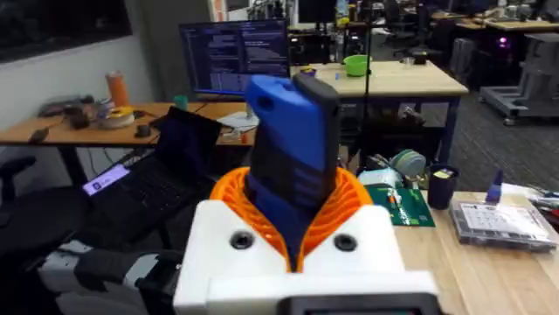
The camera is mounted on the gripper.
The distance from the camera to the surface at (175, 69) is 2.81 m.
The depth of the surface at (465, 216) is 0.82 m.
Between the surface at (377, 176) and the surface at (97, 151), the distance is 2.12 m.
The 3D distance between the surface at (465, 216) and the surface at (438, 152) comes to 1.79 m.
